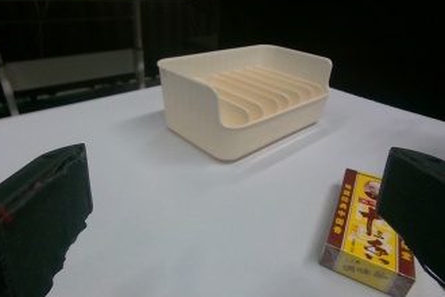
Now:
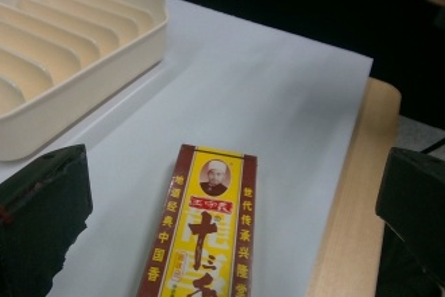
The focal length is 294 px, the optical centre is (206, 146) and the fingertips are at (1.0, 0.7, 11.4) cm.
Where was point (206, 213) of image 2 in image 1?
[372, 209]
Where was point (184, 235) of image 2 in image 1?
[356, 216]
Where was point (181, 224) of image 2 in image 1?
[353, 210]
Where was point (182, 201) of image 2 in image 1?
[352, 199]
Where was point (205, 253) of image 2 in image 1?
[374, 228]
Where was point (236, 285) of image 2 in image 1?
[402, 251]
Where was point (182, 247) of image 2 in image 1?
[356, 221]
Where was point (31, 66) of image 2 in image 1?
[254, 104]
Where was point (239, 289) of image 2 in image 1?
[404, 254]
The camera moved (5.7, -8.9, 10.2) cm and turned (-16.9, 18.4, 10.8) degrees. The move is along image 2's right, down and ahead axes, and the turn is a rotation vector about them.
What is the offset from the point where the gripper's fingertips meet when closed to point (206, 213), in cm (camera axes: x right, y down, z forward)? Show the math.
In image 1: (372, 209)
Lens distortion: small
Without the rotation = (372, 209) rotated by (16.9, -18.4, -10.8) degrees = (263, 99)
Parallax in y = 99 - 213 = -114 px
Pixels from centre = 99 - 146 = -47 px
Depth = (focal length * move down - pixels from centre * move ahead) / parallax = (294 * (-8.9) - (-47) * 10.2) / (-114) = (-2616.6 - (-479.4)) / (-114) = -2137.2 / (-114) = 18.7 cm
Right of the camera = (x - centre x) * depth / focal length = (206 - 206) * 18.7 / 294 = 0.0 cm
Down from the camera = (y - centre y) * depth / focal length = (213 - 146) * 18.7 / 294 = 4.3 cm
From the fingertips = (right, down, depth) - fingertips = (0.0, 4.3, 18.7) - (1.0, 0.7, 11.4) = (-1.0, 3.6, 7.3) cm
Would closing now pinch that exact spot? no
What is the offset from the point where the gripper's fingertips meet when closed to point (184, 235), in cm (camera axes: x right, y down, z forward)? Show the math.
In image 1: (356, 216)
Lens distortion: small
Without the rotation = (356, 216) rotated by (16.9, -18.4, -10.8) degrees = (251, 108)
Parallax in y = 108 - 235 = -127 px
Pixels from centre = 108 - 146 = -38 px
Depth = (focal length * move down - pixels from centre * move ahead) / parallax = (294 * (-8.9) - (-38) * 10.2) / (-127) = (-2616.6 - (-387.6)) / (-127) = -2229 / (-127) = 17.6 cm
Right of the camera = (x - centre x) * depth / focal length = (184 - 206) * 17.6 / 294 = -1.3 cm
Down from the camera = (y - centre y) * depth / focal length = (235 - 146) * 17.6 / 294 = 5.3 cm
From the fingertips = (right, down, depth) - fingertips = (-1.3, 5.3, 17.6) - (1.0, 0.7, 11.4) = (-2.3, 4.6, 6.2) cm
Would closing now pinch that exact spot? no
